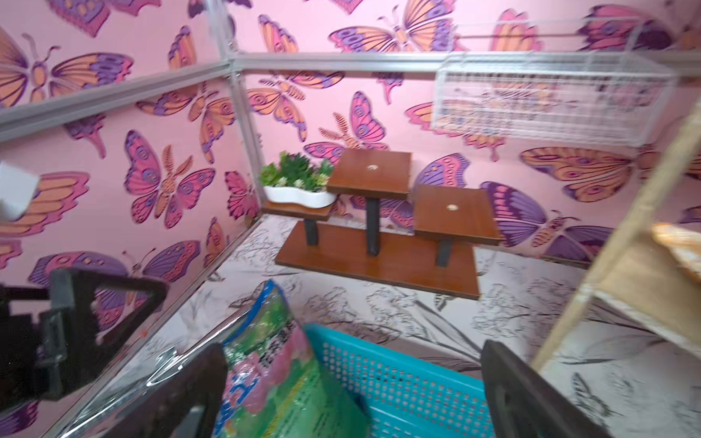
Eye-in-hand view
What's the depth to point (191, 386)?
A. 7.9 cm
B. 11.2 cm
A. 7.9 cm
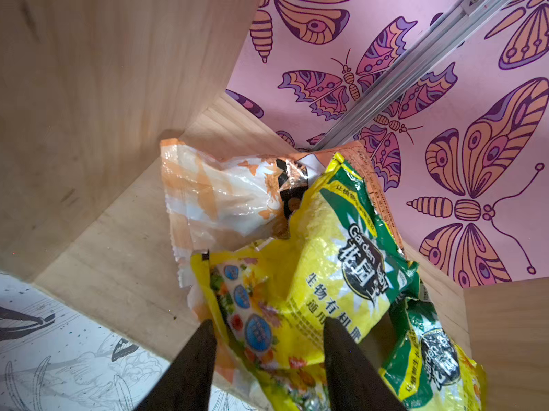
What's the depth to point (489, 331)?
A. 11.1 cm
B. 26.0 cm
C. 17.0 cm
B. 26.0 cm
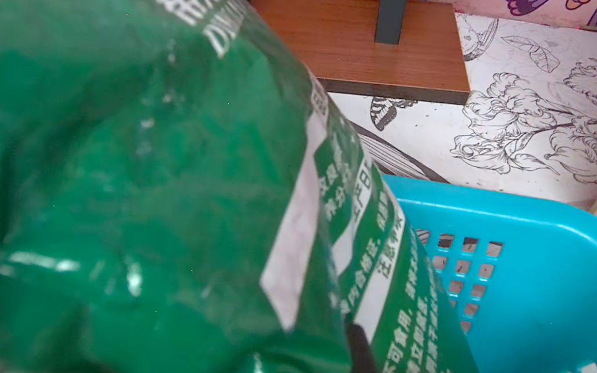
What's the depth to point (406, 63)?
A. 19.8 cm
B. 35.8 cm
B. 35.8 cm
